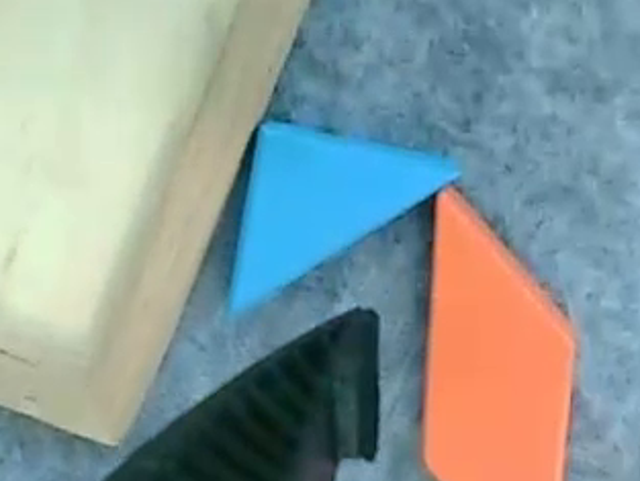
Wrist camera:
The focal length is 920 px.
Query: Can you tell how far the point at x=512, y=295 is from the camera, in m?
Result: Approximately 0.151 meters.
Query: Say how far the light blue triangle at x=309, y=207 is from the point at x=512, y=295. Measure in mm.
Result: About 37 millimeters.
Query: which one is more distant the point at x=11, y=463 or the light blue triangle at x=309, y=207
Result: Farther: the point at x=11, y=463
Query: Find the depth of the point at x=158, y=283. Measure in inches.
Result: 6.3 inches.
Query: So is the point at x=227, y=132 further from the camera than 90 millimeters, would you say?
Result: Yes
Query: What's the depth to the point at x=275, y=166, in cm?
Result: Somewhere near 15.2 centimeters.
